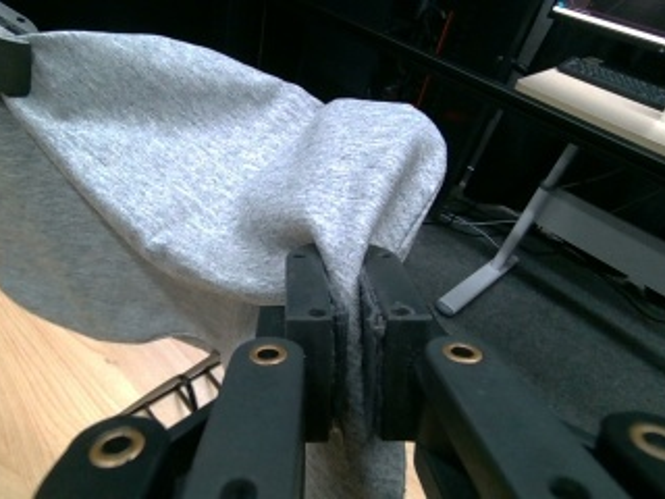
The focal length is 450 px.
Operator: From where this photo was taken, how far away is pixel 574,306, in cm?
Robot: 169.5 centimetres
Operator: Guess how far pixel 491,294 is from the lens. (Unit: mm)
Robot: 1642 millimetres
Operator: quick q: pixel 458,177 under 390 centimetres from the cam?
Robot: yes
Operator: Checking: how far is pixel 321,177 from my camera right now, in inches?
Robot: 4.9 inches
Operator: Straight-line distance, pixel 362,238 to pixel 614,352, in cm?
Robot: 175.7 centimetres
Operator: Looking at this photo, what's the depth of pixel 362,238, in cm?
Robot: 10.2 centimetres
